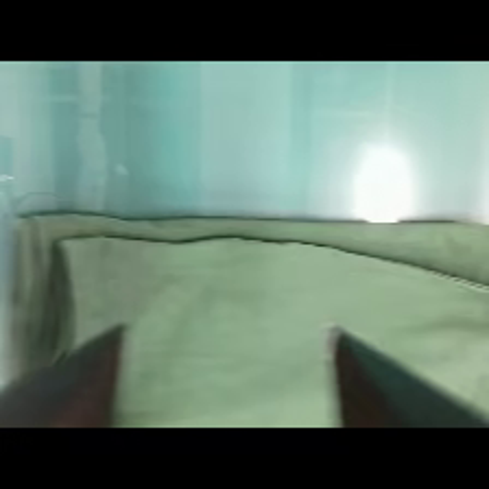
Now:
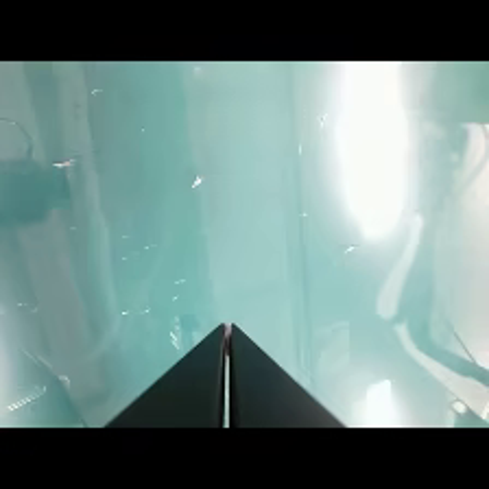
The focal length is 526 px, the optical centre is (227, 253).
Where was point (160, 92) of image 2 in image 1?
[67, 177]
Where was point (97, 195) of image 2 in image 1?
out of view
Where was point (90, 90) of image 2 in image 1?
out of view
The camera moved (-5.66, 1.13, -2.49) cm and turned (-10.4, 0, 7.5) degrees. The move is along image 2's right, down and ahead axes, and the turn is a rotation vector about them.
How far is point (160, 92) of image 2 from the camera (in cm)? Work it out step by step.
Same point in image 1: (67, 177)
Lens distortion: small
With the camera's turn undone = (67, 177) rotated by (10.4, 0, -7.5) degrees = (45, 99)
Shift in x = 45 - 160 = -115 px
Pixels from centre = 45 - 227 = -182 px
Depth = (focal length · move right - pixels from centre · move ahead) / shift = (526 · (-5.66) - (-182) · (-2.49)) / (-115) = (-2977.16 - 453.18) / (-115) = -3430.34 / (-115) = 29.8 cm
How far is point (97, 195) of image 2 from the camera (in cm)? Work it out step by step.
Same point in image 1: out of view, so can't triangulate
Depth by eye ≈ 30.1 cm
